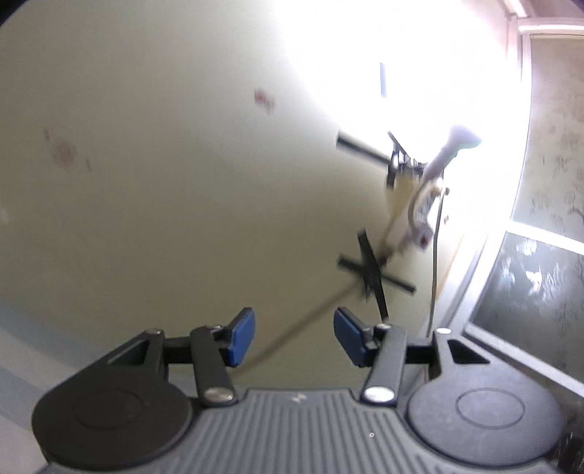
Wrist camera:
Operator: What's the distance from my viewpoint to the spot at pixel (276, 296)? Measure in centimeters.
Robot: 40.4 cm
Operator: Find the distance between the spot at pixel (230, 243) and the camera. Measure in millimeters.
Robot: 352 mm
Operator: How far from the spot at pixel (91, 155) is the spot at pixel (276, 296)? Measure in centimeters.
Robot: 32.6 cm
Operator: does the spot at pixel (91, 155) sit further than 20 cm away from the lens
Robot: yes
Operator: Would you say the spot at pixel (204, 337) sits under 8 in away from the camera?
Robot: yes
